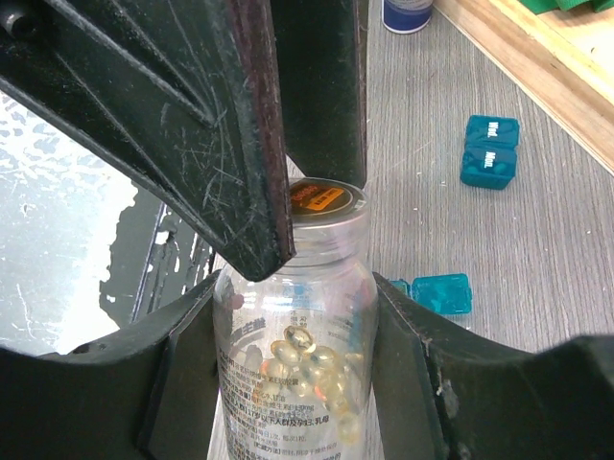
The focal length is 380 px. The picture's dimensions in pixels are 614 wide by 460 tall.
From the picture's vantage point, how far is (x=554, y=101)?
0.314 meters

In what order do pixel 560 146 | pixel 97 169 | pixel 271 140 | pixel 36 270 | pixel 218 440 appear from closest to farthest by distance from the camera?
pixel 271 140 → pixel 218 440 → pixel 560 146 → pixel 36 270 → pixel 97 169

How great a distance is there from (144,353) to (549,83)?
0.367m

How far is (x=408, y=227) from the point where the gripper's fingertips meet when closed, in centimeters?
19.3

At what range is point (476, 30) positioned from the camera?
0.355 metres

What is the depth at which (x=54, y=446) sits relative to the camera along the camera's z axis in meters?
0.049

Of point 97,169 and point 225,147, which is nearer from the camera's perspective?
point 225,147

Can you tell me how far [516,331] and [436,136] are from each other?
17.7 centimetres

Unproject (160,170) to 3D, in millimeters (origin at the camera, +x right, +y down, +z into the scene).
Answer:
(-31, -14, 84)

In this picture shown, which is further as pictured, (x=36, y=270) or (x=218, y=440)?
(x=36, y=270)

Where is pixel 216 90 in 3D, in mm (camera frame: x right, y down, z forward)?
(-15, -26, 67)

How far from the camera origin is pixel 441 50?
373mm

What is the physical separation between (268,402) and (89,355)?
0.053 m

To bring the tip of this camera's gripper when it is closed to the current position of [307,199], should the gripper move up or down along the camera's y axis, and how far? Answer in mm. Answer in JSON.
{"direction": "up", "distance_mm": 27}

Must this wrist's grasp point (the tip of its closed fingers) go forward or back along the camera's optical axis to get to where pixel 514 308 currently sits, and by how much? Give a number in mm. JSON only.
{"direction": "forward", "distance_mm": 131}

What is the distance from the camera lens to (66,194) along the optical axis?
0.391 m

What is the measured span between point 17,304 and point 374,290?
385mm

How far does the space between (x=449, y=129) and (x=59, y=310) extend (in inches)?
15.58

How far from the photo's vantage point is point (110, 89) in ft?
0.257

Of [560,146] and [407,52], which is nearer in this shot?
[560,146]

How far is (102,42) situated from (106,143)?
2.0cm

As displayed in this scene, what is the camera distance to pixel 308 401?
104mm

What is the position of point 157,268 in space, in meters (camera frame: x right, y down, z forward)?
(-0.132, 0.032, 0.344)

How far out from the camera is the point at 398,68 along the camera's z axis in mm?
375

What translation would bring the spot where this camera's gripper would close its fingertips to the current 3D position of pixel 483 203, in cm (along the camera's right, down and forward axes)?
(15.3, -4.3, 16.3)

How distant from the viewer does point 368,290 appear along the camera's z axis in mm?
107

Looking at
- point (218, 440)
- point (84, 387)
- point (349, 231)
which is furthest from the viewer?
point (218, 440)
